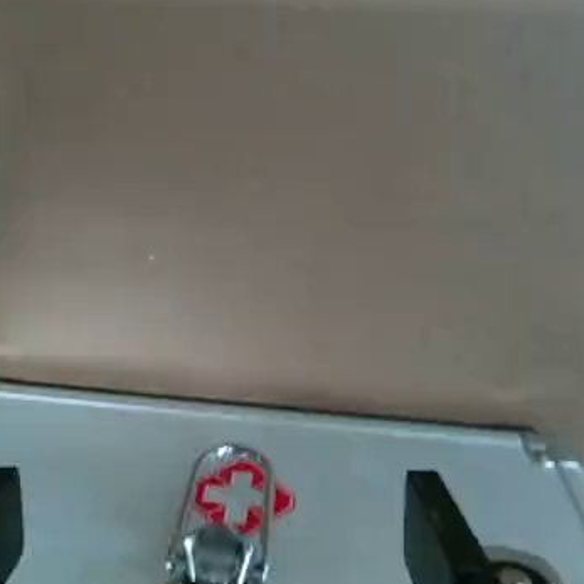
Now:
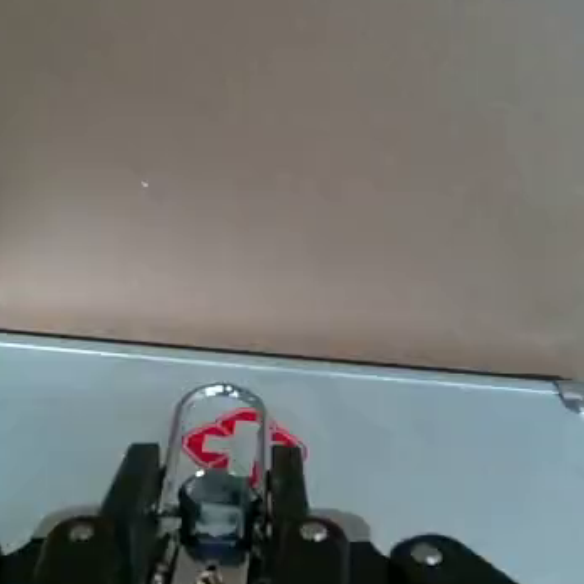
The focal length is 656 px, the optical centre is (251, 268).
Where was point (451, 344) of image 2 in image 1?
[429, 397]
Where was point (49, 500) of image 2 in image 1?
[71, 548]
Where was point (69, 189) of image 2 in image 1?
[85, 258]
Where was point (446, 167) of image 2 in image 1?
[424, 244]
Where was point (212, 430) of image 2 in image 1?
[211, 480]
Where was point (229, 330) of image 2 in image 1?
[228, 383]
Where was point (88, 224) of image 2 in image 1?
[101, 289]
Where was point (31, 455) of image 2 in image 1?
[53, 505]
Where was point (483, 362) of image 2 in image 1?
[458, 413]
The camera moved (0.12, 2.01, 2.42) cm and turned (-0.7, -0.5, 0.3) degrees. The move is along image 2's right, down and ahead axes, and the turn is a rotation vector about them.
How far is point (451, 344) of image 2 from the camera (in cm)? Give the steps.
Same point in image 1: (429, 397)
Lens distortion: small
Without the rotation = (429, 397) rotated by (0.7, 0.5, -0.3) degrees = (435, 388)
Parallax in y = 388 − 344 = 44 px
Pixels from centre = 388 − 268 = 120 px
Depth = (focal length × move down − pixels from centre × move ahead) ÷ parallax = (656 × 2.01 − 120 × 2.42) ÷ 44 = (1318.56 − 290.4) ÷ 44 = 1028.16 ÷ 44 = 23.4 cm
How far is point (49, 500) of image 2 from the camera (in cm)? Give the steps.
Same point in image 1: (71, 548)
Lens distortion: small
Without the rotation = (71, 548) rotated by (0.7, 0.5, -0.3) degrees = (79, 539)
Parallax in y = 539 − 500 = 39 px
Pixels from centre = 539 − 268 = 271 px
Depth = (focal length × move down − pixels from centre × move ahead) ÷ parallax = (656 × 2.01 − 271 × 2.42) ÷ 39 = (1318.56 − 655.82) ÷ 39 = 662.74 ÷ 39 = 17.0 cm
